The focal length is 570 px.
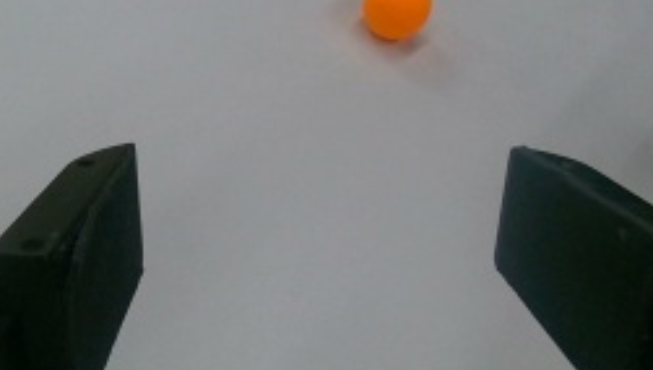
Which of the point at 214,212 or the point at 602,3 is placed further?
the point at 602,3

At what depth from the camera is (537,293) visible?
0.097 m

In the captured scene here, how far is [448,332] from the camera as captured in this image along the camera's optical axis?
9.92 inches

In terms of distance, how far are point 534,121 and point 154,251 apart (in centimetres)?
23.0

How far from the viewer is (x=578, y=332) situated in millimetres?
88

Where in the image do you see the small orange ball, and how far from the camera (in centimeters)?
(399,3), 32.6 centimeters

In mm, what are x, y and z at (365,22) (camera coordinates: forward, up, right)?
(354, 101, 23)

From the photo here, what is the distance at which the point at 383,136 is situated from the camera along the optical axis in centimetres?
30.5

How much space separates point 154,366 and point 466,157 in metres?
0.193

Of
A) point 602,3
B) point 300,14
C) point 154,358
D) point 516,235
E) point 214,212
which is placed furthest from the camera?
point 602,3

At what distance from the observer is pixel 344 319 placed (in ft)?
0.793

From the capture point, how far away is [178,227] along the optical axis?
244 millimetres

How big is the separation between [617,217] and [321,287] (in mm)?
175

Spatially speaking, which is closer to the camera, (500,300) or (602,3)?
(500,300)

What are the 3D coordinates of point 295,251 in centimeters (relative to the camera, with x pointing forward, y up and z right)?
(25.4, -3.0, -1.5)

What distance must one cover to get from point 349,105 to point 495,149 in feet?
0.275

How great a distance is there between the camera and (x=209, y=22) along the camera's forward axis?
0.321m

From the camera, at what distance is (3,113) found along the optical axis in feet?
0.831
